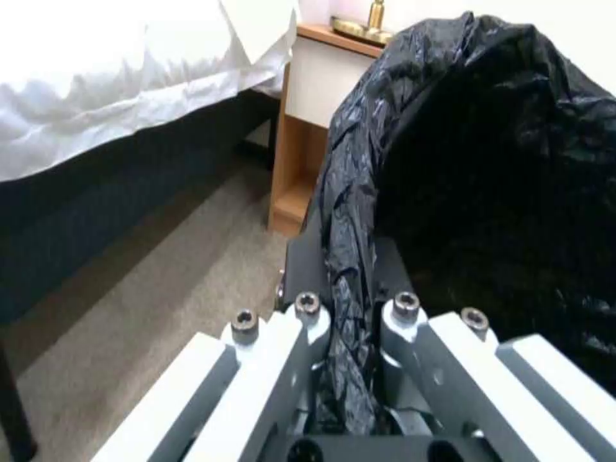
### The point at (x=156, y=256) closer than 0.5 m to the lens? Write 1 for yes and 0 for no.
0

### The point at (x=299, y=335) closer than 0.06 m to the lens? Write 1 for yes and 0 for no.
0

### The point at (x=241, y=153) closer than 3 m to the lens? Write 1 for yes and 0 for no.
1

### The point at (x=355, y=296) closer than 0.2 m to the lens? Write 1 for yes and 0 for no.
1

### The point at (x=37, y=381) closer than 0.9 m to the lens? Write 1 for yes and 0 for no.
1

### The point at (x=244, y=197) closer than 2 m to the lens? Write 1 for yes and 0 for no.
1

